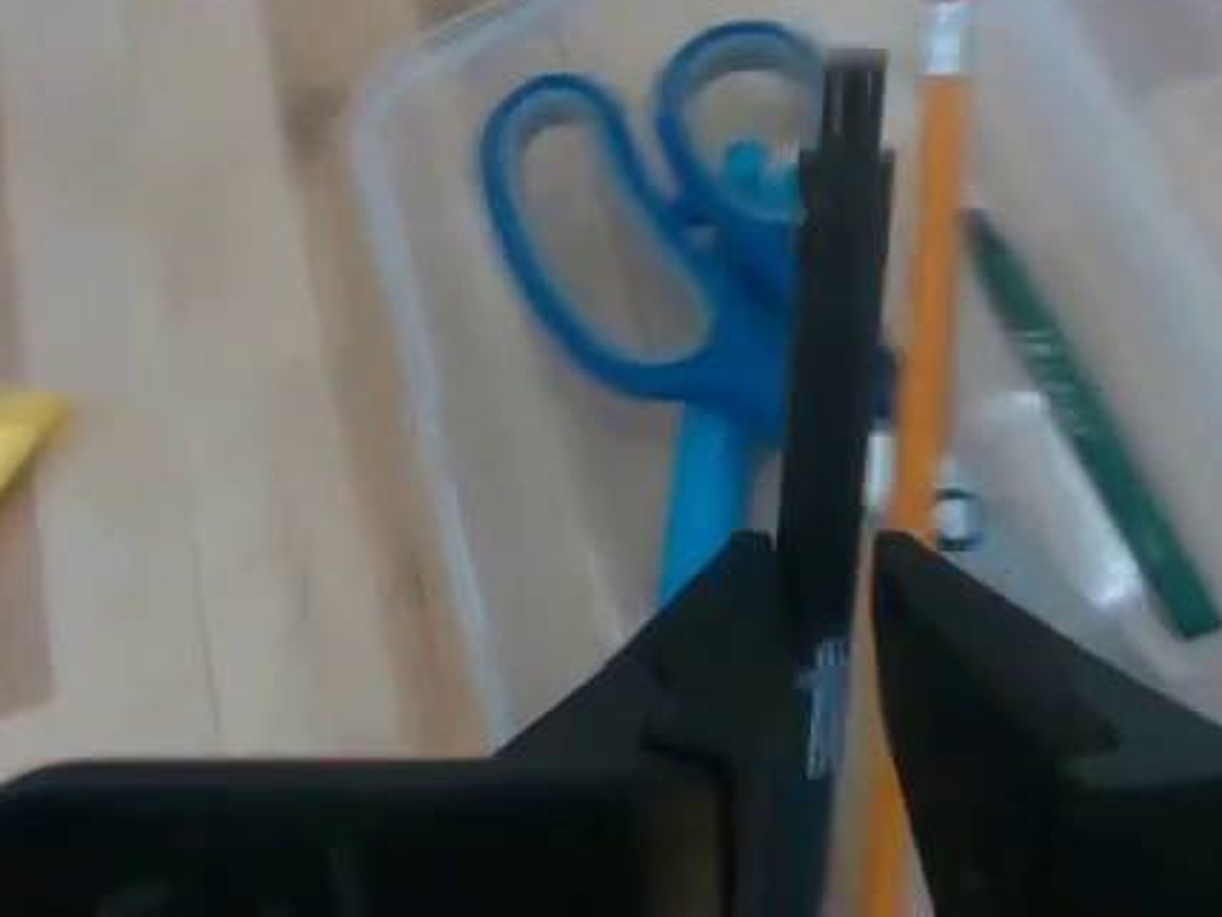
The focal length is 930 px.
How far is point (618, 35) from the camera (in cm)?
22.1
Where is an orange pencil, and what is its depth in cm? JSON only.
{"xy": [932, 264], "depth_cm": 17.0}
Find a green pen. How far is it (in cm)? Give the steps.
Position in the image: (1097, 467)
Edges: (973, 212), (1200, 634)
Size in pixels = sqrt((1200 - 973)^2 + (634 - 212)^2) = 479 px
Physical size: about 8.9 cm
Depth = focal length * physical size / size in pixels = 930 * 8.9 / 479 = 17.3 cm
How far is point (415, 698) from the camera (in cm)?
19.4
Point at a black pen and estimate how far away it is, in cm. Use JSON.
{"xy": [823, 318], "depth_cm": 9.7}
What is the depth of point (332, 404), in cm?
21.6
